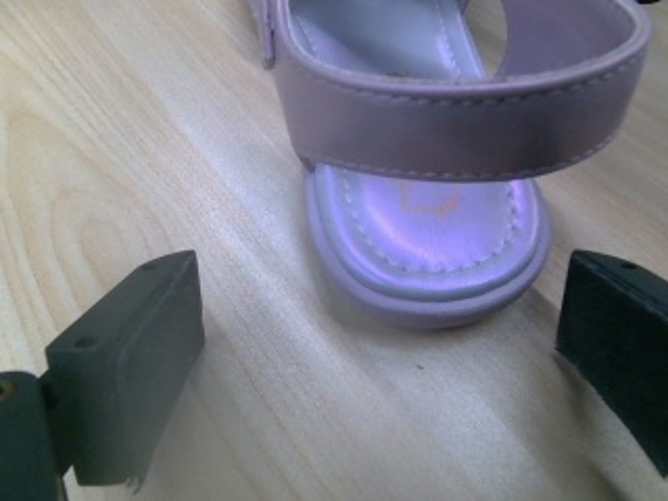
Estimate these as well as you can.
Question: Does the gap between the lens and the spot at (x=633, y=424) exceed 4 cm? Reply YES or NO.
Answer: YES

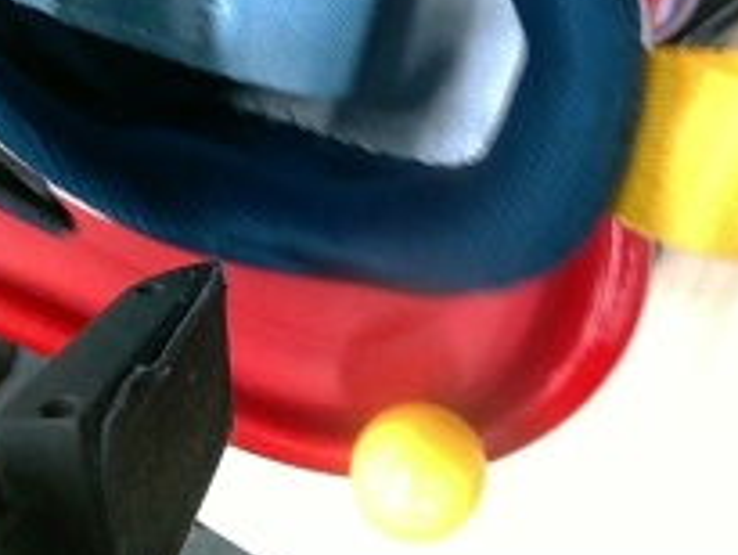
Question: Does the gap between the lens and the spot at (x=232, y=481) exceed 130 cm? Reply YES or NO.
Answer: NO

